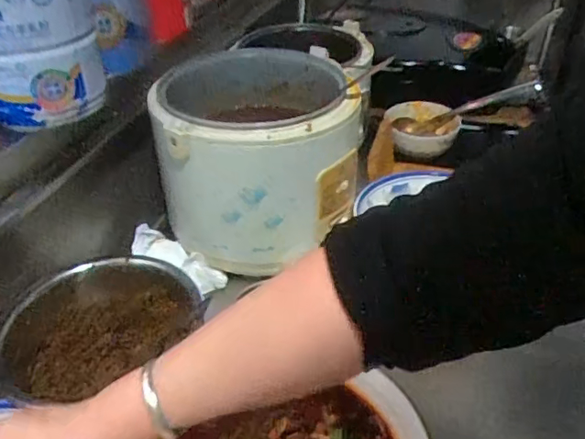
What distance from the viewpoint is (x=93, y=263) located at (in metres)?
0.625

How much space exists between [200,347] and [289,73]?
0.541 m

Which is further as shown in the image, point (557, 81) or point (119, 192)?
point (557, 81)

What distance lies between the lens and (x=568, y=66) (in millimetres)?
1082

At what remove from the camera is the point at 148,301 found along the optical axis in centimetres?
63.4

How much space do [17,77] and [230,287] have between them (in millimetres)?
354

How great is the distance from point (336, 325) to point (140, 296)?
381 mm

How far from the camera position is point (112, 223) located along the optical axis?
2.323 feet

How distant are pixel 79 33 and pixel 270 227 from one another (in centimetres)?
29.5

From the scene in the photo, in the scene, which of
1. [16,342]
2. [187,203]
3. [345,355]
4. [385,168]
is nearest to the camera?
[345,355]

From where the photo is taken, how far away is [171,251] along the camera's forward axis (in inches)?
29.80

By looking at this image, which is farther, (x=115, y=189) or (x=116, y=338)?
(x=115, y=189)

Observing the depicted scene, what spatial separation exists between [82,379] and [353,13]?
1.024 metres

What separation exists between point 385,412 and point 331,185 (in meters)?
0.281

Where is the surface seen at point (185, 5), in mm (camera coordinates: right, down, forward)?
(-164, -328, 839)

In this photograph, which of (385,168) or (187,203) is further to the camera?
(385,168)

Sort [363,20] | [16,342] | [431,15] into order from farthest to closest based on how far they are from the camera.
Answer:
[431,15] > [363,20] > [16,342]

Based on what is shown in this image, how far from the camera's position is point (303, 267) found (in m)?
0.328

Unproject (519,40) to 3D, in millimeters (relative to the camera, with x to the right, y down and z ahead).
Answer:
(464, -365, 1116)

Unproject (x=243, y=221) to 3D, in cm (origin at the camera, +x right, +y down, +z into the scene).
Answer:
(-5.8, 0.3, 64.5)

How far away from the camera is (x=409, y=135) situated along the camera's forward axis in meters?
0.907

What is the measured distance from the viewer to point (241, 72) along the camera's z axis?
0.790 meters

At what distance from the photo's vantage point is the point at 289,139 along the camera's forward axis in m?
0.605
